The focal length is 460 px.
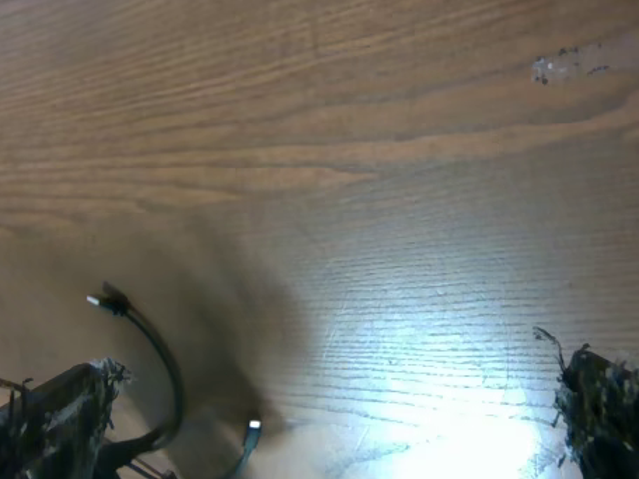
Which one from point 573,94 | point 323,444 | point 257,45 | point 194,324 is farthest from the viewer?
point 194,324

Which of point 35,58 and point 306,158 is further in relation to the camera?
point 35,58

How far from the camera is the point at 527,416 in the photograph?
0.942 feet

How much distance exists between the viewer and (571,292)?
26.5 centimetres

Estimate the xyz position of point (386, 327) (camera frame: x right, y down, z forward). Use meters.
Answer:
(0.046, 0.060, 0.314)

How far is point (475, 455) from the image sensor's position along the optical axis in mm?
305

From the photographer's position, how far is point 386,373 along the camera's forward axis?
319 mm

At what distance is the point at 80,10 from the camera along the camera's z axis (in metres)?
0.370

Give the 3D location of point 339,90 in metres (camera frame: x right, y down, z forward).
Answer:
(0.013, -0.098, 0.298)

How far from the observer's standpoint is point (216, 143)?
341 millimetres

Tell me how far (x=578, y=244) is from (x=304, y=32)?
8.47 inches

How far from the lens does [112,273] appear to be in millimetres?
405

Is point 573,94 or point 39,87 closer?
point 573,94

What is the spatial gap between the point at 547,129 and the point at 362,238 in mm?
129

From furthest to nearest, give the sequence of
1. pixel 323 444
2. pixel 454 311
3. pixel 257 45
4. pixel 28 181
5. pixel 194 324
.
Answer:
1. pixel 28 181
2. pixel 194 324
3. pixel 323 444
4. pixel 257 45
5. pixel 454 311

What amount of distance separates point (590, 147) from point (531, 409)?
0.163 metres

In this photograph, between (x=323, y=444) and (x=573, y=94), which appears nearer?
(x=573, y=94)

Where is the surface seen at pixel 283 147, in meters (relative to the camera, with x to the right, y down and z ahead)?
(-0.025, -0.065, 0.320)

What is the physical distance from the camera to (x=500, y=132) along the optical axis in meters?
0.266

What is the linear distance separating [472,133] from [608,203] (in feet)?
0.276

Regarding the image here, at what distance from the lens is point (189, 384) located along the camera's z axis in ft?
1.287

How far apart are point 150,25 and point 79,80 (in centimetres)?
8.8

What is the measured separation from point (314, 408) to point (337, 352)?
0.052 metres
